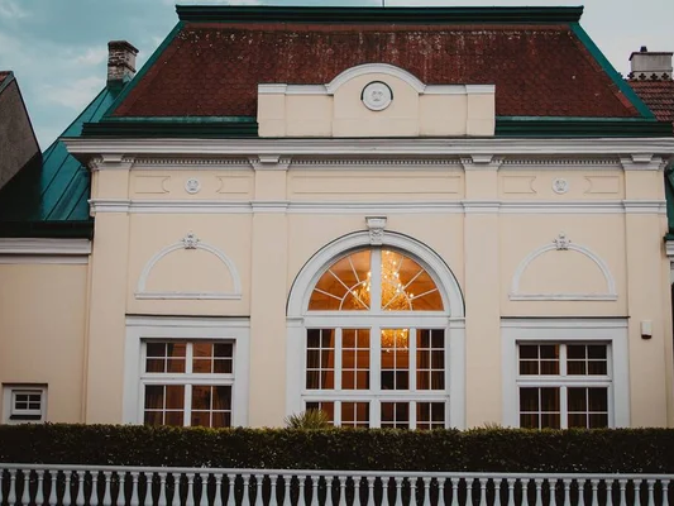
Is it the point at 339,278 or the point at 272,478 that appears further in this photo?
the point at 339,278

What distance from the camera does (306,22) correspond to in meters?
19.3

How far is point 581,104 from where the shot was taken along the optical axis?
17.9m

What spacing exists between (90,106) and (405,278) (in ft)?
29.5

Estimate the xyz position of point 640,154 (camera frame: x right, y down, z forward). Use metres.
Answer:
(5.31, -1.71, 16.82)

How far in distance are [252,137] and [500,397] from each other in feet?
20.5

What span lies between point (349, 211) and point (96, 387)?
5.37 meters

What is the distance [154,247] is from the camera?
1723 cm

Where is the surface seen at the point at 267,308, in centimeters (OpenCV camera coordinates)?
(-122, 96, 1687)

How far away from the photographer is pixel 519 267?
16.9 metres

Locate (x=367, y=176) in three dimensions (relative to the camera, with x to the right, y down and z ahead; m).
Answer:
(0.54, -1.37, 17.29)

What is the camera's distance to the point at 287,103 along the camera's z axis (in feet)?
56.5

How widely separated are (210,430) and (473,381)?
493 cm

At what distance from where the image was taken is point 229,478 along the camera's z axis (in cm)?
1337

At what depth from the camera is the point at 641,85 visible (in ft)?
70.7

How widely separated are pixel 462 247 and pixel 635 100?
14.6ft

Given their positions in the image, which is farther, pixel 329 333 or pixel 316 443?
pixel 329 333

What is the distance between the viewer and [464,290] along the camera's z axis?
663 inches

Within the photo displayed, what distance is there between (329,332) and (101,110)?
26.6ft

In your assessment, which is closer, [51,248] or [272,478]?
[272,478]

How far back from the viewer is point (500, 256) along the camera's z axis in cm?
1693
